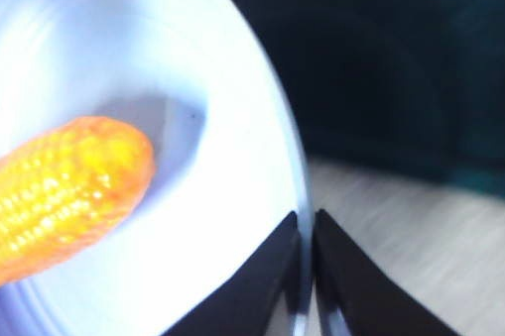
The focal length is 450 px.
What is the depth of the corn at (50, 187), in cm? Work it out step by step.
Physical size ≈ 4.3 cm
Edge pixels: (25, 143), (85, 248)
Apparent size = √((85 - 25)² + (248 - 143)²) = 121 px
Depth = focal length × physical size / apparent size = 450 × 4.3 / 121 = 16.0 cm
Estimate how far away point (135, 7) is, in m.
0.144
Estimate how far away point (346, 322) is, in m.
0.073
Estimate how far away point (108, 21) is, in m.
0.151
